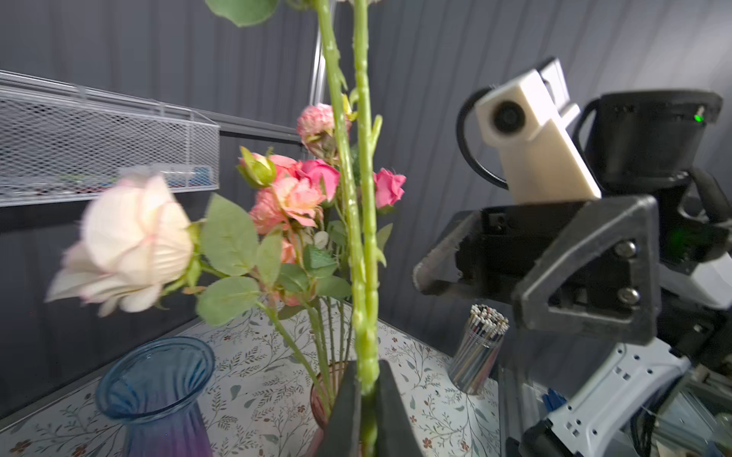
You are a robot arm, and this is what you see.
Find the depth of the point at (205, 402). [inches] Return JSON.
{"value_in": 19}
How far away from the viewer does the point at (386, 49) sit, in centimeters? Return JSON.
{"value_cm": 69}
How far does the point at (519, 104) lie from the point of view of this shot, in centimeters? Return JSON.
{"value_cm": 15}
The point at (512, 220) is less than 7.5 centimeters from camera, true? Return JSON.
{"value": false}
